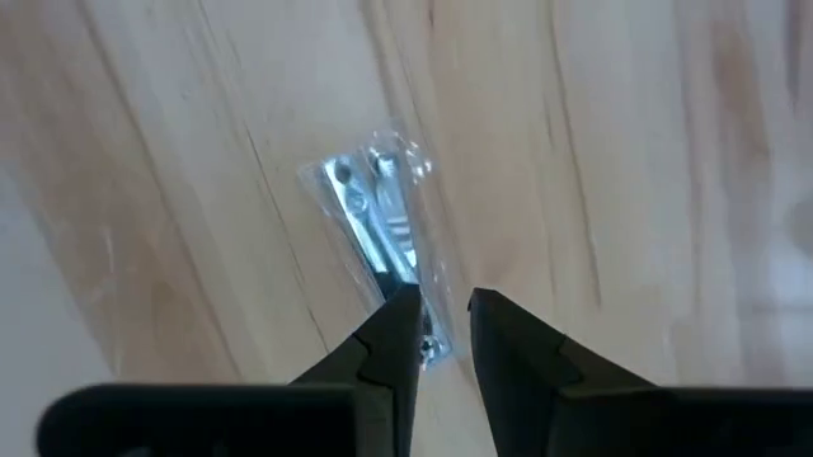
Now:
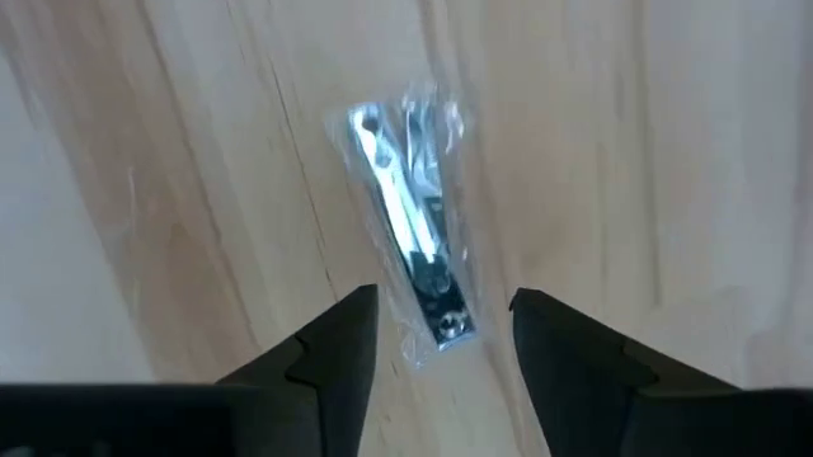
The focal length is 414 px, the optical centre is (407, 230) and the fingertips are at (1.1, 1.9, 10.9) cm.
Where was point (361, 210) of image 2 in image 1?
[340, 252]
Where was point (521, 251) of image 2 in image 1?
[483, 268]
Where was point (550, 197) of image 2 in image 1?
[503, 218]
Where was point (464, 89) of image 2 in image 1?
[422, 134]
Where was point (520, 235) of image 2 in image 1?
[481, 255]
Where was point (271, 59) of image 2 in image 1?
[244, 118]
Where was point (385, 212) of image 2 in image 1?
[362, 251]
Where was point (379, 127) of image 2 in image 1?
[350, 174]
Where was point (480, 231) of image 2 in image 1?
[447, 257]
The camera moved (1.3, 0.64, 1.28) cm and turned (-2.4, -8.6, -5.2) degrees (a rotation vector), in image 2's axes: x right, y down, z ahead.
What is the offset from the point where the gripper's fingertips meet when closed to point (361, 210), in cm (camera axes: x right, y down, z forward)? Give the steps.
Same point in image 1: (340, 252)
Lens distortion: small
With the camera's turn undone = (340, 252) rotated by (2.4, 8.6, 5.2) degrees = (402, 231)
Parallax in x = 402 − 361 = 41 px
Pixels from centre = 402 − 407 = -5 px
Depth = (focal length × move right − pixels from centre × move ahead) / parallax = (414 × 1.3 − (-5) × 1.28) / 41 = (538.2 − (-6.4)) / 41 = 544.6 / 41 = 13.3 cm
Right of the camera = (x − centre x) × depth / focal length = (361 − 407) × 13.3 / 414 = -1.5 cm
Down from the camera = (y − centre y) × depth / focal length = (210 − 230) × 13.3 / 414 = -0.6 cm
From the fingertips = (right, down, depth) − fingertips = (-1.5, -0.6, 13.3) − (1.1, 1.9, 10.9) = (-2.6, -2.5, 2.4) cm
Between the fingers? no
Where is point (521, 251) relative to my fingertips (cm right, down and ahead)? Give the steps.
Same point in image 1: (483, 268)
Lens distortion: small
With the camera's turn undone = (483, 268) rotated by (2.4, 8.6, 5.2) degrees = (546, 262)
Parallax in x = 546 − 521 = 25 px
Pixels from centre = 546 − 407 = 139 px
Depth = (focal length × move right − pixels from centre × move ahead) / parallax = (414 × 1.3 − 139 × 1.28) / 25 = (538.2 − 177.92) / 25 = 360.28 / 25 = 14.4 cm
Right of the camera = (x − centre x) × depth / focal length = (521 − 407) × 14.4 / 414 = 4.0 cm
Down from the camera = (y − centre y) × depth / focal length = (251 − 230) × 14.4 / 414 = 0.7 cm
From the fingertips = (right, down, depth) − fingertips = (4.0, 0.7, 14.4) − (1.1, 1.9, 10.9) = (2.9, -1.2, 3.5) cm
Between the fingers? no
